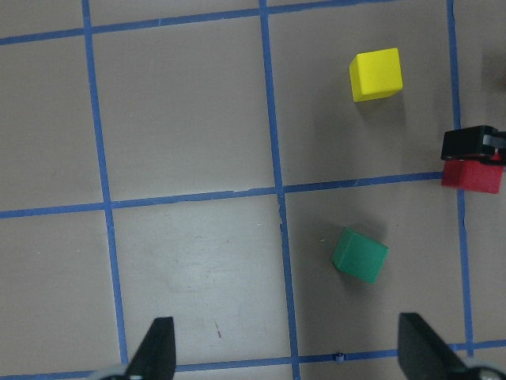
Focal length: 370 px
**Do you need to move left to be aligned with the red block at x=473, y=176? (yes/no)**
no

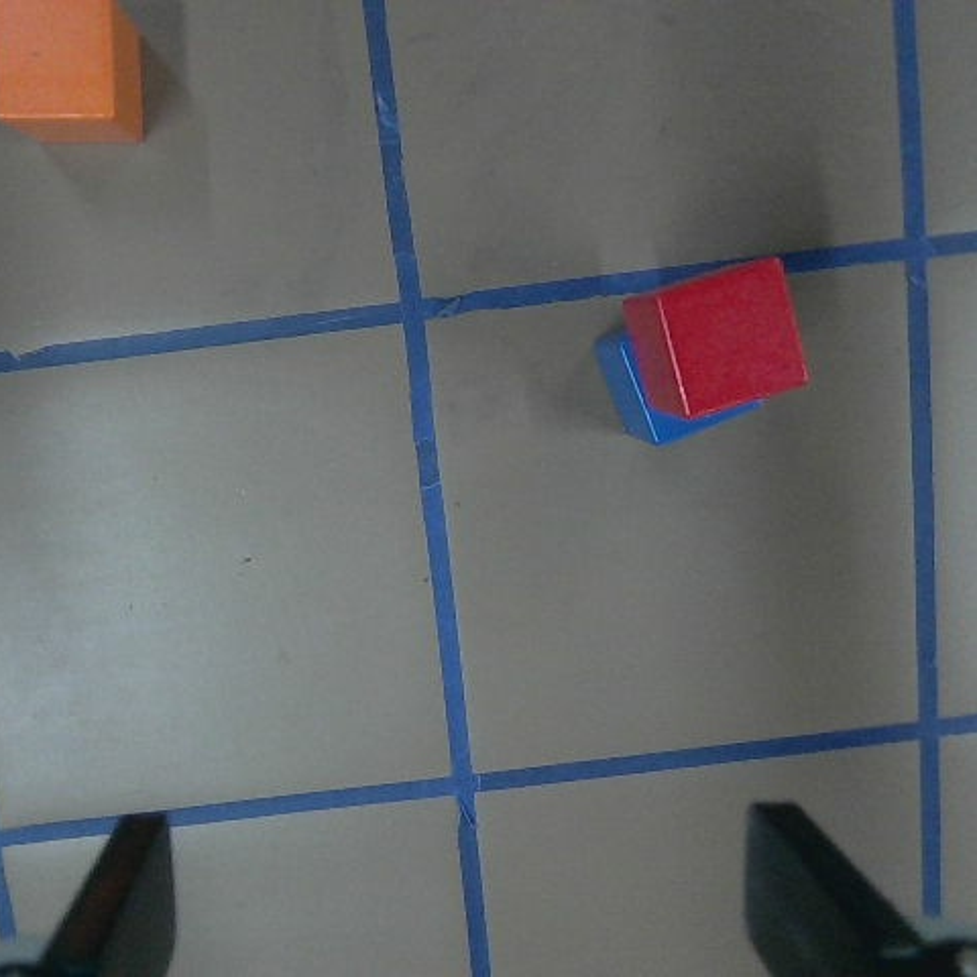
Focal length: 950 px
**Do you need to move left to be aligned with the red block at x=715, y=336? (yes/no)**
no

